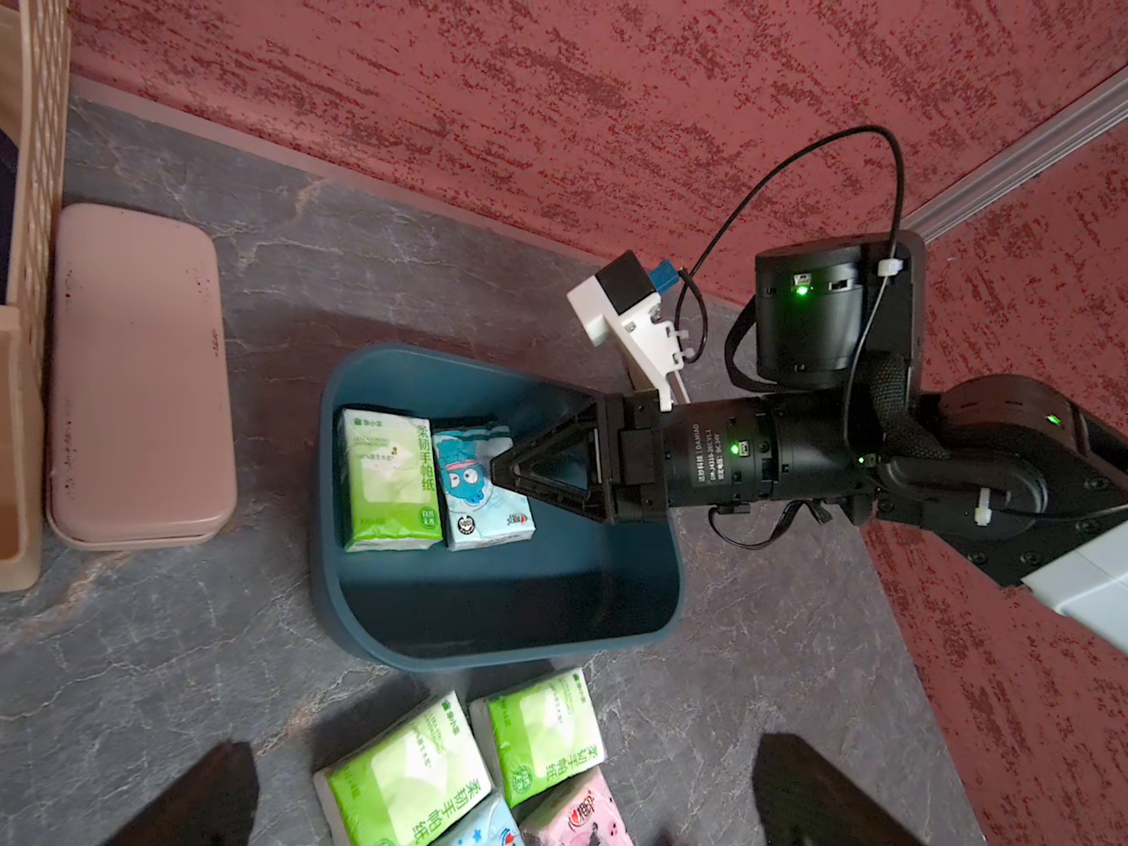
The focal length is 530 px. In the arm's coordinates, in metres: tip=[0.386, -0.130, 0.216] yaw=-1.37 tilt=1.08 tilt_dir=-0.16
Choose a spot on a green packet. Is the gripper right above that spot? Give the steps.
Green packet: pixel (400, 790)
Spot straight below the gripper: (265, 770)
Offset right in the picture ≈ 0.055 m
Offset up in the picture ≈ -0.008 m
Picture right, in the arm's axes = (cos(yaw), sin(yaw)) = (cos(-1.37), sin(-1.37)) = (0.199, -0.980)
Picture up, in the arm's axes = (-sin(yaw), cos(yaw)) = (0.980, 0.199)
Move = offset right × picture right + offset up × picture up = 0.055 × (0.199, -0.980) + (-0.008) × (0.980, 0.199) = (0.003, -0.055) m
Goal = tip + move = (0.386, -0.130) + (0.003, -0.055) = (0.389, -0.185) m
Length of the move = √(0.003² + (-0.055)²) = 0.055 m
Lined up (within 0.02 m)? 0.055 ≥ 0.02, so no
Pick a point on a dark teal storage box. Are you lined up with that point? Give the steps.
Dark teal storage box: pixel (578, 591)
Spot straight below the gripper: (265, 770)
Offset right in the picture ≈ 0.191 m
Offset up in the picture ≈ 0.107 m
Picture right, in the arm's axes = (cos(yaw), sin(yaw)) = (cos(-1.37), sin(-1.37)) = (0.199, -0.980)
Picture up, in the arm's axes = (-sin(yaw), cos(yaw)) = (0.980, 0.199)
Move = offset right × picture right + offset up × picture up = 0.191 × (0.199, -0.980) + 0.107 × (0.980, 0.199) = (0.143, -0.166) m
Goal = tip + move = (0.386, -0.130) + (0.143, -0.166) = (0.529, -0.296) m
Length of the move = √(0.143² + (-0.166)²) = 0.219 m
Lined up (within 0.02 m)? 0.219 ≥ 0.02, so no
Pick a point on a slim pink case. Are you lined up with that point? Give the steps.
Slim pink case: pixel (140, 402)
Spot straight below the gripper: (265, 770)
Offset right in the picture ≈ -0.091 m
Offset up in the picture ≈ 0.140 m
Picture right, in the arm's axes = (cos(yaw), sin(yaw)) = (cos(-1.37), sin(-1.37)) = (0.199, -0.980)
Picture up, in the arm's axes = (-sin(yaw), cos(yaw)) = (0.980, 0.199)
Move = offset right × picture right + offset up × picture up = -0.091 × (0.199, -0.980) + 0.140 × (0.980, 0.199) = (0.119, 0.117) m
Goal = tip + move = (0.386, -0.130) + (0.119, 0.117) = (0.505, -0.013) m
Length of the move = √(0.119² + 0.117²) = 0.167 m
Lined up (within 0.02 m)? 0.167 ≥ 0.02, so no
